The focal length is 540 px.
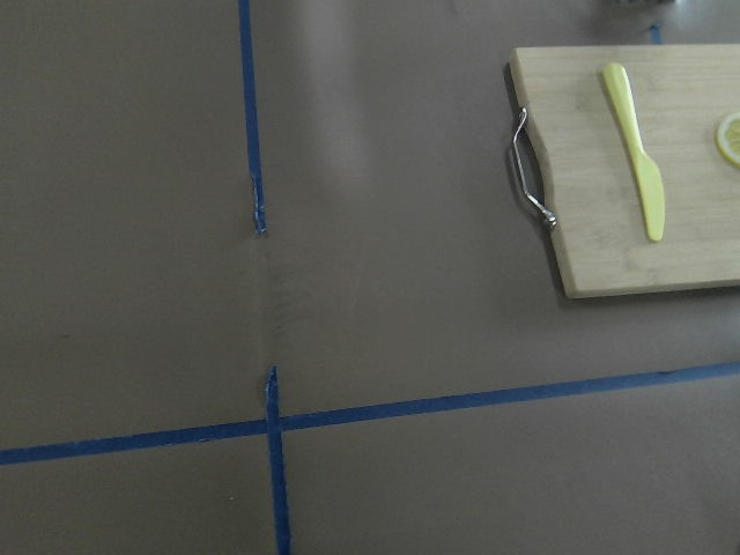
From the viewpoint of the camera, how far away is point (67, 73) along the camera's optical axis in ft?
1.518

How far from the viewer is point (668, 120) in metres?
0.477

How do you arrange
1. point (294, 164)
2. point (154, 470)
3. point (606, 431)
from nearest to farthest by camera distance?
point (154, 470) < point (606, 431) < point (294, 164)

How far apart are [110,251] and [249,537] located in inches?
9.23

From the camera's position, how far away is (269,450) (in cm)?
37.7

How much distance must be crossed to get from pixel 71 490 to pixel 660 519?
0.409 m

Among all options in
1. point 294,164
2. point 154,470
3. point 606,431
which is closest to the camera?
point 154,470

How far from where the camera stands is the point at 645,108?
480 millimetres

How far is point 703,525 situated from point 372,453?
0.797 feet

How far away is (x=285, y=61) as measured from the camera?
485 millimetres

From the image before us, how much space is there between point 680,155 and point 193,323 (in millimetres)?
430

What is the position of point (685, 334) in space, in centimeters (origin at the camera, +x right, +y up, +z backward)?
(25.2, -4.3, -43.0)

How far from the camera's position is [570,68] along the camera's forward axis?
1.602 feet

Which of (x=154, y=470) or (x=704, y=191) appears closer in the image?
(x=154, y=470)

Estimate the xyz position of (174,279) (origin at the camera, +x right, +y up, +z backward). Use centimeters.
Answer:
(-15.0, 0.1, -41.1)

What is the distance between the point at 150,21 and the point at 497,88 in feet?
1.057

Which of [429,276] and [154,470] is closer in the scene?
[154,470]

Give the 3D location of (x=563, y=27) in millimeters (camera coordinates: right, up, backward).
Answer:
(189, 248, -524)

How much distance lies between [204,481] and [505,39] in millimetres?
464

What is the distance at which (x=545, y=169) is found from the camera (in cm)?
45.7

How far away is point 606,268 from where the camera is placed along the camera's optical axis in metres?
0.425

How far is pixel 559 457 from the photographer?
391 mm

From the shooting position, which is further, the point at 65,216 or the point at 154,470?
the point at 65,216
